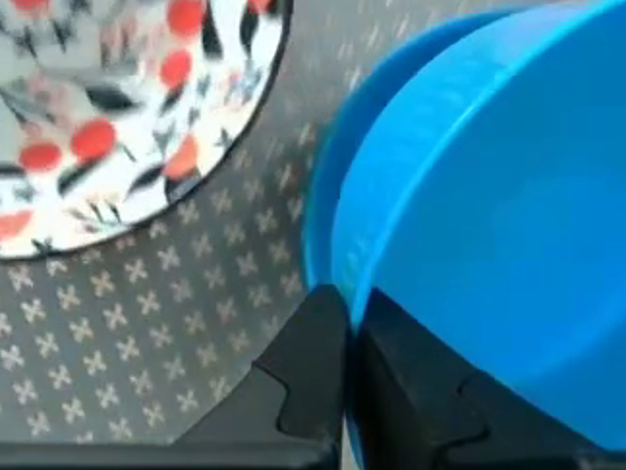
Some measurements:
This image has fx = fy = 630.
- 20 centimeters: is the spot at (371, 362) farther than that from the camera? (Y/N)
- N.
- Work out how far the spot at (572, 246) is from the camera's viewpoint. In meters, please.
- 0.158 meters.
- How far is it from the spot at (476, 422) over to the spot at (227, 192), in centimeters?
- 17.4 centimeters.
